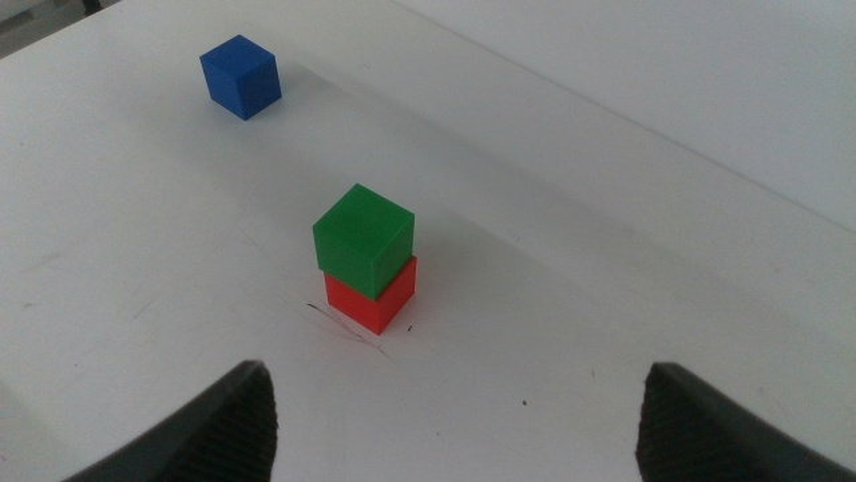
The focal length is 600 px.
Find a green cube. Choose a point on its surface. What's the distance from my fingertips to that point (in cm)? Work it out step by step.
Where the fingertips would meet: pixel (461, 401), depth ≈ 11.9 cm
Green cube: pixel (364, 229), depth ≈ 40.8 cm
Forward = object depth − fingertip depth = 40.8 − 11.9 = 28.9 cm
Right of the fingertips ≈ -5.0 cm
Down from the fingertips ≈ -3.8 cm
Straight-line distance = √(forward² + right² + down²) = √(28.9² + (-5.0)² + (-3.8)²) = 29.6 cm
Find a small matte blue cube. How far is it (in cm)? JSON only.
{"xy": [238, 66], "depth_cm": 56.6}
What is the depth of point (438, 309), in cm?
49.7
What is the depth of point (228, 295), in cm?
49.3
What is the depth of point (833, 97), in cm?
51.1
